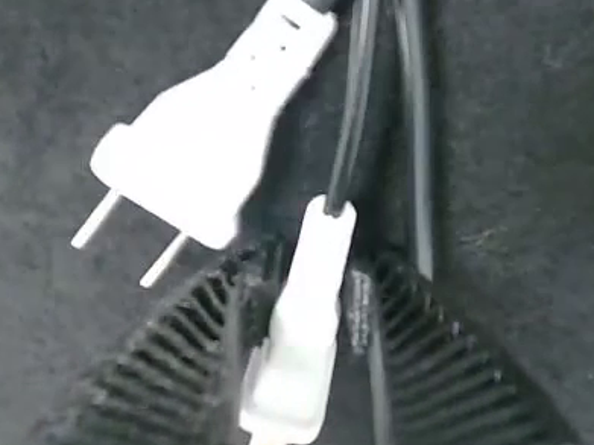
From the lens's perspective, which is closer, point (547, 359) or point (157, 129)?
point (157, 129)

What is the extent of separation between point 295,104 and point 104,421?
0.052 meters

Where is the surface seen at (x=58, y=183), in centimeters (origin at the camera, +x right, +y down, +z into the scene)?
(-4.0, -0.7, 12.0)

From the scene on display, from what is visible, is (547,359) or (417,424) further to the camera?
(547,359)

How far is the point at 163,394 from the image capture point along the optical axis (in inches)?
3.80

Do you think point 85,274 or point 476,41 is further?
point 85,274

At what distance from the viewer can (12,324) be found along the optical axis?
13.9 cm

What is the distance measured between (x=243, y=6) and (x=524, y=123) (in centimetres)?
4.7

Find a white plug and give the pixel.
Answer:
(293, 345)

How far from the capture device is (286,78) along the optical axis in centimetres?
9.9

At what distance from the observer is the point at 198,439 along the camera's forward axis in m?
0.089

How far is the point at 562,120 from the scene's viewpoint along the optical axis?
0.345 ft

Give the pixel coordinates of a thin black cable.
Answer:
[362, 38]

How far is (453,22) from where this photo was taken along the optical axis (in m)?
0.098

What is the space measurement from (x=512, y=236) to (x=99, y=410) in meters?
0.071

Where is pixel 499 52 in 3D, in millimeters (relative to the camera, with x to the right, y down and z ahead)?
(30, -25, 100)

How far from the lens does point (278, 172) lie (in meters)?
0.115

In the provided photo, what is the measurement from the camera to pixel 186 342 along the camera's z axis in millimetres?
105

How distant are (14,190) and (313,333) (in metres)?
0.056
